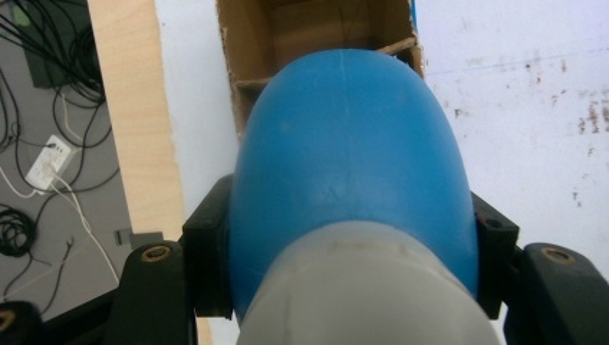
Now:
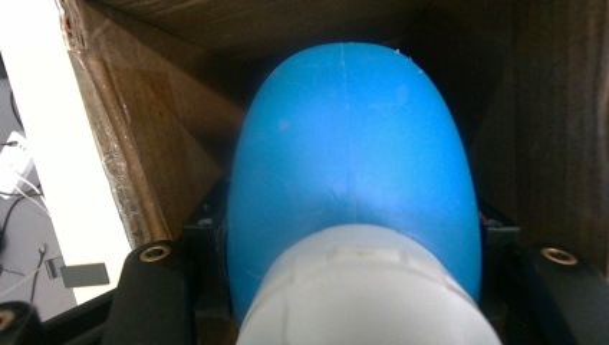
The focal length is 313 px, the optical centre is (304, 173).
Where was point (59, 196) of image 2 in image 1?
[134, 181]
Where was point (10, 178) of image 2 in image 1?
[46, 177]
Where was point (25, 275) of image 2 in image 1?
[52, 265]
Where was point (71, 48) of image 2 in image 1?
[233, 104]
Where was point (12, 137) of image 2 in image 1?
[51, 140]
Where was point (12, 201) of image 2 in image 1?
[45, 197]
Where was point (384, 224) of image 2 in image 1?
moved
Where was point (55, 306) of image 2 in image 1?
[77, 295]
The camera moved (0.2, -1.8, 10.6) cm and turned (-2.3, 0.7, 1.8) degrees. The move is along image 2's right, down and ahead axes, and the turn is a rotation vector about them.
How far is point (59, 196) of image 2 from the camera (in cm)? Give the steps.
Same point in image 1: (134, 181)
Lens distortion: small
Corrected for the turn = (134, 181) rotated by (2.3, -0.7, -1.8) degrees = (129, 174)
Parallax in x = 129 − 59 = 70 px
Pixels from centre = 129 − 304 = -175 px
Depth = (focal length × move right − pixels from centre × move ahead) ÷ parallax = (313 × 0.2 − (-175) × 10.6) ÷ 70 = (62.6 − (-1855)) ÷ 70 = 1917.6 ÷ 70 = 27.4 cm
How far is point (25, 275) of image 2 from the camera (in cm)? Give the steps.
Same point in image 1: (52, 265)
Lens distortion: small
Corrected for the turn = (52, 265) rotated by (2.3, -0.7, -1.8) degrees = (51, 260)
Parallax in x = 51 − 25 = 26 px
Pixels from centre = 51 − 304 = -253 px
Depth = (focal length × move right − pixels from centre × move ahead) ÷ parallax = (313 × 0.2 − (-253) × 10.6) ÷ 26 = (62.6 − (-2681.8)) ÷ 26 = 2744.4 ÷ 26 = 105.6 cm
